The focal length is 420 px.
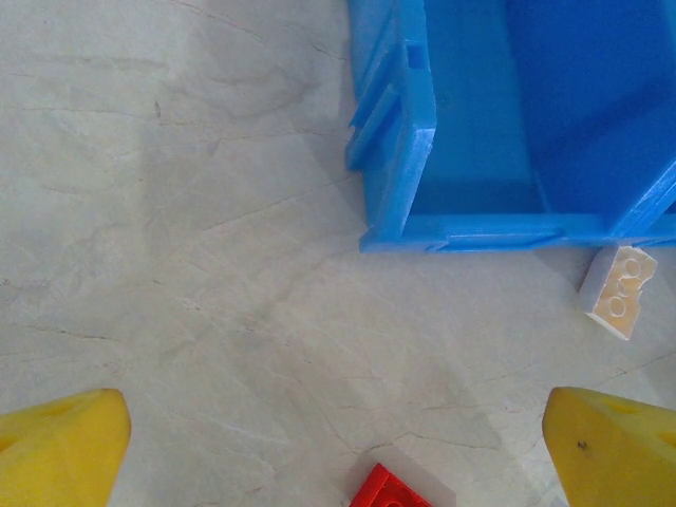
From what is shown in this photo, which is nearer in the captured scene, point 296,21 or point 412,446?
point 412,446

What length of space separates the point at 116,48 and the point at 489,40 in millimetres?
265

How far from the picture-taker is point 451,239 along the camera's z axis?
8.71 inches

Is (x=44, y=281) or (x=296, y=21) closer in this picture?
(x=44, y=281)

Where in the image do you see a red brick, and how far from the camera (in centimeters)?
[391, 489], 22.7 centimeters

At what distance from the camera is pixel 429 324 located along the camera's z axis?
0.267 metres

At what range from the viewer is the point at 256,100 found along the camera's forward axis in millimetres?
270

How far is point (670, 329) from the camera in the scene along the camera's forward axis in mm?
305

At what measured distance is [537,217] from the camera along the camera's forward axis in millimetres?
234

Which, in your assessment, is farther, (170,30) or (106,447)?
(170,30)

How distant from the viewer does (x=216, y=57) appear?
27.0cm

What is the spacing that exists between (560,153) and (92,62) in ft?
1.028

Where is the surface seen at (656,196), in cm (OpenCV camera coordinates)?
(17.6, -3.1, 22.2)

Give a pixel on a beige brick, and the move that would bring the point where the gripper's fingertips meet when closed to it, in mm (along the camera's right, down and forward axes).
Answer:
(620, 290), offset (194, -11, 184)

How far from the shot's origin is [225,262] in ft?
0.814

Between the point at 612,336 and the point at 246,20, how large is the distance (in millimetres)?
338

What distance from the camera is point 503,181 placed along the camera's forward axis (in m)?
0.294

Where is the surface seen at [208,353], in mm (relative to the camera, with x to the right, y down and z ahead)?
(-71, 56, 237)

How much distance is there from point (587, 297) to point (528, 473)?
12.2cm
